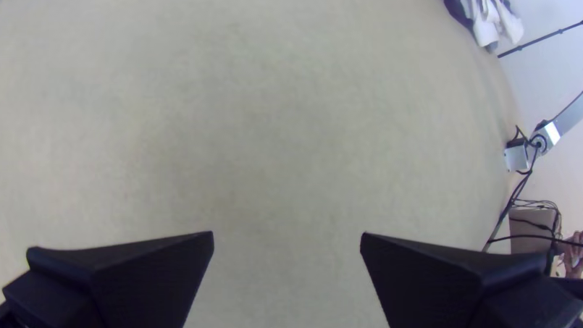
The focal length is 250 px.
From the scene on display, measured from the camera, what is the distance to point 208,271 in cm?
18.9

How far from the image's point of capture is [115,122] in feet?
0.583

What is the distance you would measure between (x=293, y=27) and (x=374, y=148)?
16.6 cm

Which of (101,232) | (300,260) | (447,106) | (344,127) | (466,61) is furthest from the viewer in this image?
(466,61)

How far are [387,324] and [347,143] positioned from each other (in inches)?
8.84

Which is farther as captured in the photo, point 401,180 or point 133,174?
point 401,180

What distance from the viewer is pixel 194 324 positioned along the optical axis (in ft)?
0.577

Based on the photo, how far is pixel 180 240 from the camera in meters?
0.078

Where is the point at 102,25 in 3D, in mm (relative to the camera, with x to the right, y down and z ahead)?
(-199, -151, 178)

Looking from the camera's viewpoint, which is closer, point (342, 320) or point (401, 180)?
point (342, 320)

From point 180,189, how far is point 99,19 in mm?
215

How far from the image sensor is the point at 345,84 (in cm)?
26.8

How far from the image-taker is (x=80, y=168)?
0.160m

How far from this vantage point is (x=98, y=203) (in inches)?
6.43

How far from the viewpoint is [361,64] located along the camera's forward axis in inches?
11.14

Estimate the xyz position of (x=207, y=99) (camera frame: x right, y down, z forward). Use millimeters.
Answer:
(-75, -58, 211)

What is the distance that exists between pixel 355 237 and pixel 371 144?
0.103m

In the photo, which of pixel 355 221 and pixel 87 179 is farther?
pixel 355 221

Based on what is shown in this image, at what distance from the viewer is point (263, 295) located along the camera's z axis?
20.2 centimetres

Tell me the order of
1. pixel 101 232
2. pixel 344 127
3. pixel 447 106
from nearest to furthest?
pixel 101 232, pixel 344 127, pixel 447 106

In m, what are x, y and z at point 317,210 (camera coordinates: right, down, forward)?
(0.025, 0.044, 0.233)

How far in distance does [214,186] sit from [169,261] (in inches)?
5.35

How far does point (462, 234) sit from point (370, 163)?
223mm
